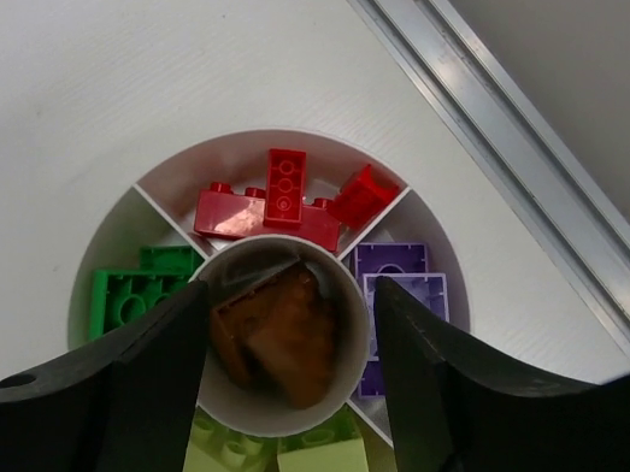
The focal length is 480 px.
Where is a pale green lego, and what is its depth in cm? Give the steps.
Position in the image: (323, 461)
Opposite edges: (279, 469), (364, 451)
Size in the image = sqrt((364 - 279)**2 + (469 - 451)**2) = 87 px
Real size ~ 3.1 cm
Depth = focal length * real size / size in the image = 480 * 3.1 / 87 = 17.1 cm
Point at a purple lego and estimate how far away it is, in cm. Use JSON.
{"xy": [417, 260], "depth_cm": 21.2}
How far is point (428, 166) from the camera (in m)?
0.281
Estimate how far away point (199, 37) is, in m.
0.281
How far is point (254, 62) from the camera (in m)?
0.281
